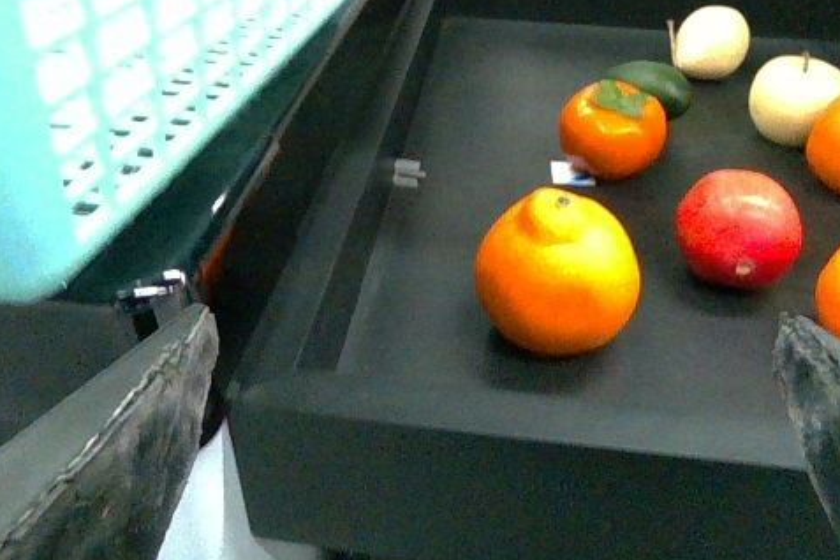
[request] Looking at the orange at [557, 268], how wide is it in inches? Reply in plain English.
[reply] Best guess: 3.8 inches.
[request] What's the depth to the orange at [557, 268] in inches? Reply in plain English.
[reply] Maybe 15.4 inches.
